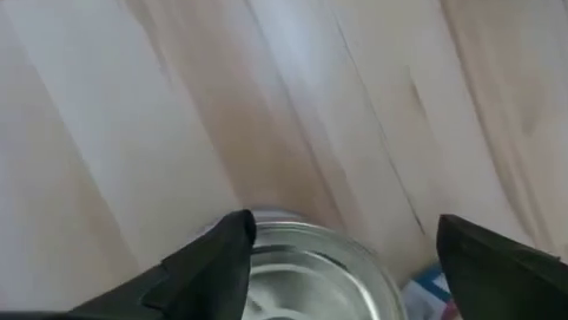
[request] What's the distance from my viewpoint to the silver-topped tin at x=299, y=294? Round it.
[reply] Roughly 12 cm.
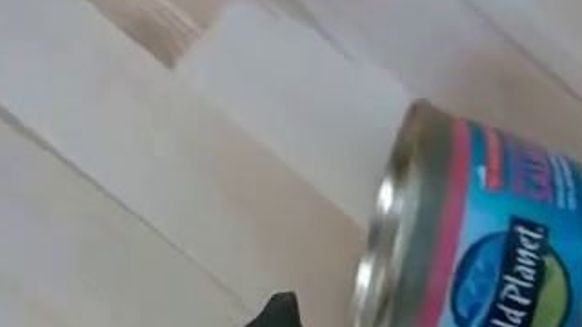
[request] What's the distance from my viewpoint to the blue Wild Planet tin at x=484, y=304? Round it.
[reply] Roughly 11 cm.
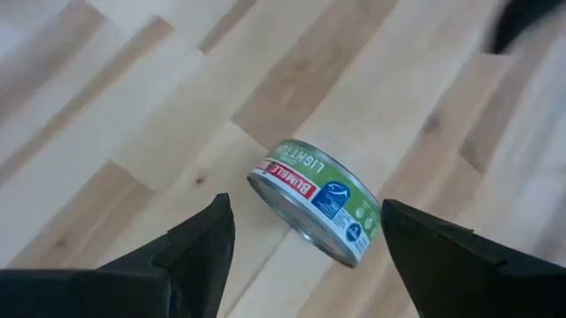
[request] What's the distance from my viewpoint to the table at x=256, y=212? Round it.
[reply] Roughly 22 cm.
